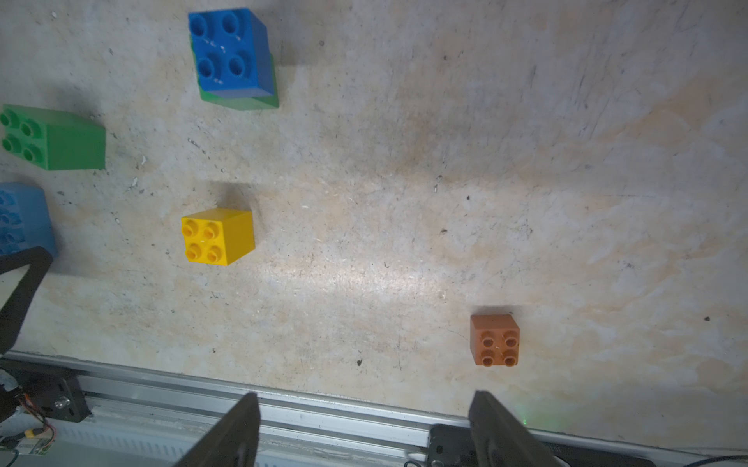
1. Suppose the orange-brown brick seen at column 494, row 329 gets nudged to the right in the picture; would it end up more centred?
no
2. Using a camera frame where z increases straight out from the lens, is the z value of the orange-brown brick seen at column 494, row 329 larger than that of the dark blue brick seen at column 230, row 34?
yes
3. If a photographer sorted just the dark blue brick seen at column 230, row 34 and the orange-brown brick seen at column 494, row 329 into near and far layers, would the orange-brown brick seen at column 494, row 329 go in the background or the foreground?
the background
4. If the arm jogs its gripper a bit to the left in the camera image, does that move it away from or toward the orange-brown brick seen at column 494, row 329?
away from
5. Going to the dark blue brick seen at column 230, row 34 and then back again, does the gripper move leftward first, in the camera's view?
yes
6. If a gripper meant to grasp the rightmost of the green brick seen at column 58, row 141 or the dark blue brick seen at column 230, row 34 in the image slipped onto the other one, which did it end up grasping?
the green brick
